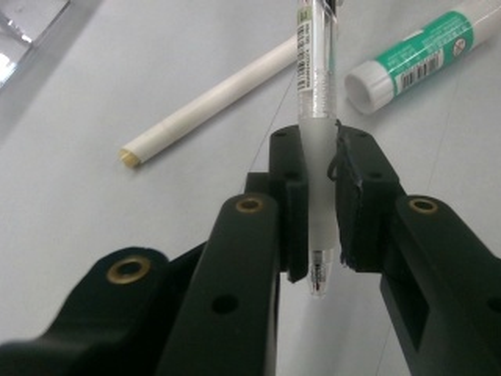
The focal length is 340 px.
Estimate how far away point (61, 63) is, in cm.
21.3
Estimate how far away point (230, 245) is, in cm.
6.6
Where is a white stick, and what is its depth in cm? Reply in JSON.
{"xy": [180, 122], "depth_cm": 18.4}
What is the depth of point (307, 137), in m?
0.095
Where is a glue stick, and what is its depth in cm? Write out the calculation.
Position in the image: (450, 36)
Edges: (415, 33), (438, 69)
Apparent size = sqrt((438 - 415)^2 + (69 - 33)^2) = 43 px
Physical size: about 2.3 cm
Depth = focal length * physical size / apparent size = 340 * 2.3 / 43 = 18.2 cm
